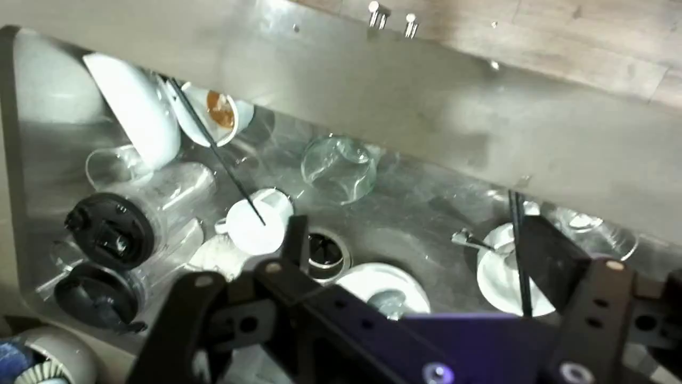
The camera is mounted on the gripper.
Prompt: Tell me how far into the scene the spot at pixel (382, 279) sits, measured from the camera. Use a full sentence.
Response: The estimated depth of the spot at pixel (382, 279) from the camera is 0.587 meters.

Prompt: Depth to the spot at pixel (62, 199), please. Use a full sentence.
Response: The camera is separated from the spot at pixel (62, 199) by 0.607 meters.

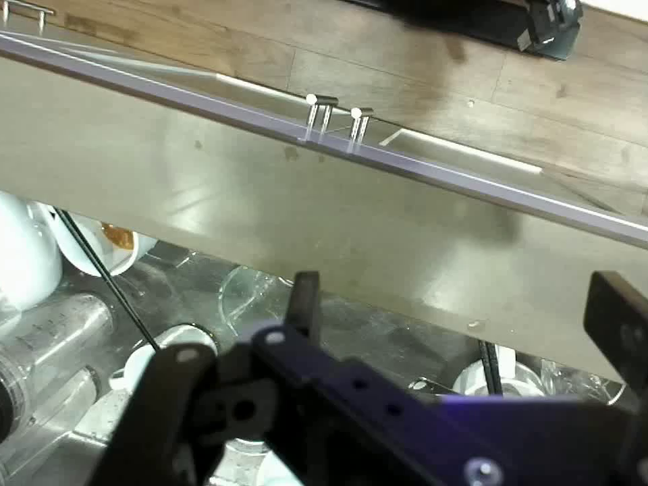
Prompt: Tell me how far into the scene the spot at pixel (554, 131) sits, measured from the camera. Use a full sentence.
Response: The estimated depth of the spot at pixel (554, 131) from the camera is 1.242 meters.

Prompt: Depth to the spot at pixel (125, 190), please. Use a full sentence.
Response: The camera is separated from the spot at pixel (125, 190) by 0.373 meters.

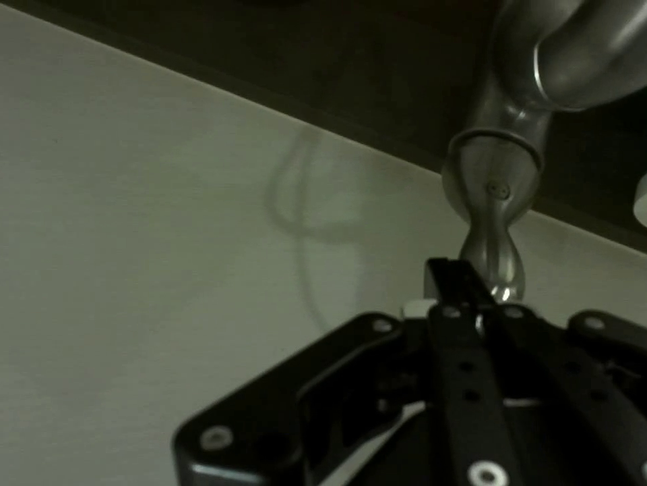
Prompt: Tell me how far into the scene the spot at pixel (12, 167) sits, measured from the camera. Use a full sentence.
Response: The estimated depth of the spot at pixel (12, 167) from the camera is 0.367 meters.

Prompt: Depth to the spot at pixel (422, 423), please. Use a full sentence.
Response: The camera is separated from the spot at pixel (422, 423) by 0.089 meters.

